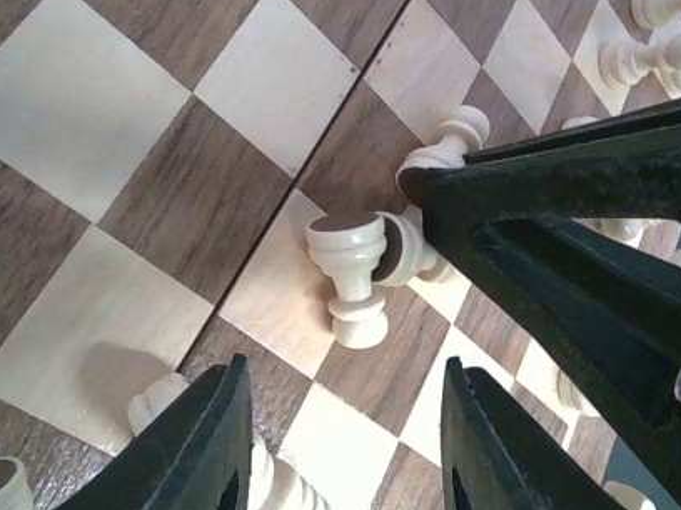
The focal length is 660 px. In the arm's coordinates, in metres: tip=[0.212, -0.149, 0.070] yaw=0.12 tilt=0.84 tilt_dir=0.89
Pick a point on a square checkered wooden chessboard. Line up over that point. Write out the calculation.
Square checkered wooden chessboard: at (72, 165)
Going straight down, the gripper lands at: (225, 361)
Error right in the image: about -0.030 m
Error up in the image: about 0.036 m
Image right, in the arm's axes = (cos(yaw), sin(yaw)) = (cos(0.12), sin(0.12)) = (0.993, 0.120)
Image up, in the arm's axes = (-sin(yaw), cos(yaw)) = (-0.120, 0.993)
Move = error right * image right + error up * image up = -0.030 * (0.993, 0.120) + 0.036 * (-0.120, 0.993) = (-0.034, 0.032) m
Goal = tip + move = (0.212, -0.149) + (-0.034, 0.032) = (0.178, -0.117) m
Length of the move = sqrt((-0.034)^2 + 0.032^2) = 0.047 m
Lined up before moving (within 0.02 m)? 0.047 >= 0.02, so no
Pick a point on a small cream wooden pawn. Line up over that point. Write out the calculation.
Small cream wooden pawn: at (660, 2)
Going straight down, the gripper lands at: (225, 361)
Error right in the image: about 0.150 m
Error up in the image: about 0.103 m
Image right, in the arm's axes = (cos(yaw), sin(yaw)) = (cos(0.12), sin(0.12)) = (0.993, 0.120)
Image up, in the arm's axes = (-sin(yaw), cos(yaw)) = (-0.120, 0.993)
Move = error right * image right + error up * image up = 0.150 * (0.993, 0.120) + 0.103 * (-0.120, 0.993) = (0.137, 0.120) m
Goal = tip + move = (0.212, -0.149) + (0.137, 0.120) = (0.349, -0.029) m
Length of the move = sqrt(0.137^2 + 0.120^2) = 0.182 m
Lined up before moving (within 0.02 m)? 0.182 >= 0.02, so no
